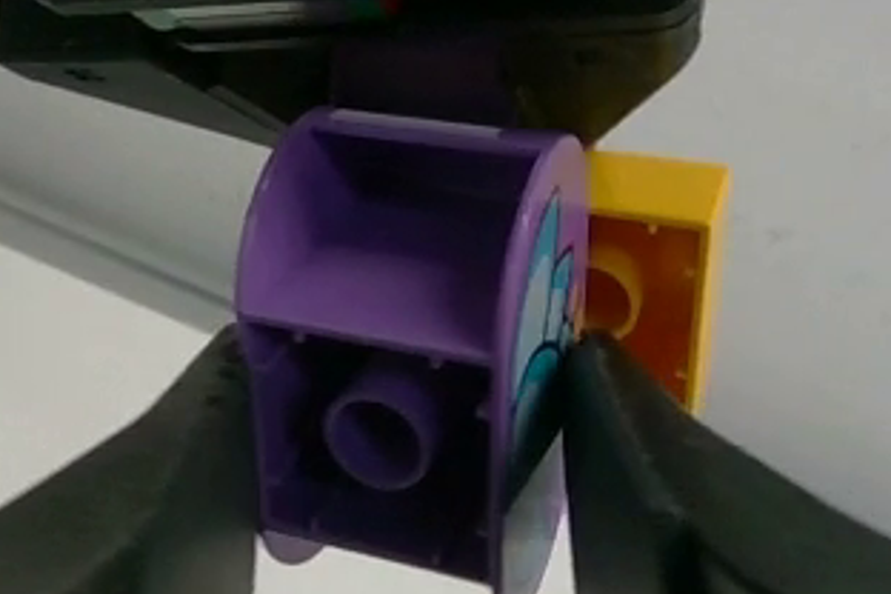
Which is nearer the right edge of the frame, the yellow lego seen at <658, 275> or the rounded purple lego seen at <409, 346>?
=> The yellow lego
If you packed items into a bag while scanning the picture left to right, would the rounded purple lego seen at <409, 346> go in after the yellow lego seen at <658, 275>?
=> No
